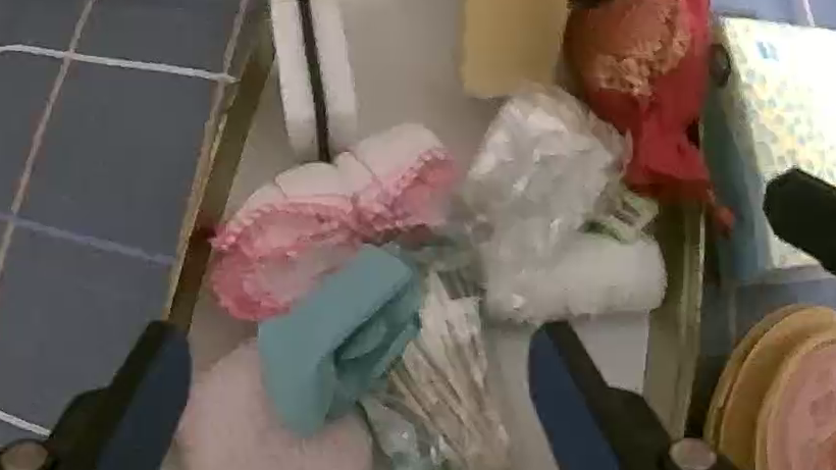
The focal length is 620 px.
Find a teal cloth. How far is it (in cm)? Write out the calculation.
Location: (342, 345)
Endpoints: (267, 395), (420, 281)
Size in pixels = √((420 − 267)² + (395 − 281)²) = 191 px
Physical size ≈ 6.4 cm
Depth = focal length × physical size / size in pixels = 620 × 6.4 / 191 = 20.8 cm
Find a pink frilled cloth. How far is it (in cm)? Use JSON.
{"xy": [331, 221], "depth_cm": 22.2}
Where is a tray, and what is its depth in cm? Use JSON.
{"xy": [213, 181], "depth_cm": 23.8}
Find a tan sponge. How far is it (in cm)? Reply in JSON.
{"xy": [514, 9], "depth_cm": 23.1}
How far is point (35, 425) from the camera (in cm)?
23.6
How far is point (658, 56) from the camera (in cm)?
23.6
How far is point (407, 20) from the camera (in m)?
0.303
